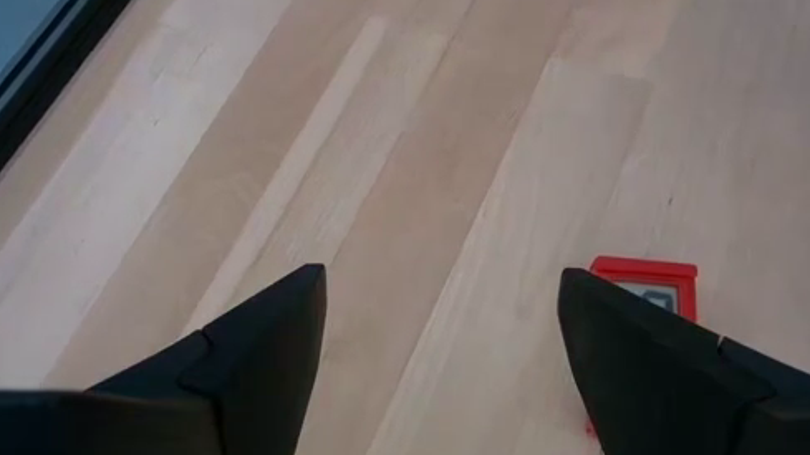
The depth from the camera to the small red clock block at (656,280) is 192 mm.
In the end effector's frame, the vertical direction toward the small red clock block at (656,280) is down.
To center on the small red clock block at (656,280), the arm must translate right.
